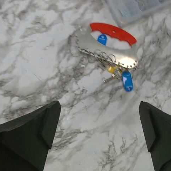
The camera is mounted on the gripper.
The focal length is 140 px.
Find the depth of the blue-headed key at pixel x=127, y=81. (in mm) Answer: 322 mm.
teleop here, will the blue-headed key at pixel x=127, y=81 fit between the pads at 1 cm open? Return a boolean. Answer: False
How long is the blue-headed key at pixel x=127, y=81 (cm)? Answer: 5 cm.
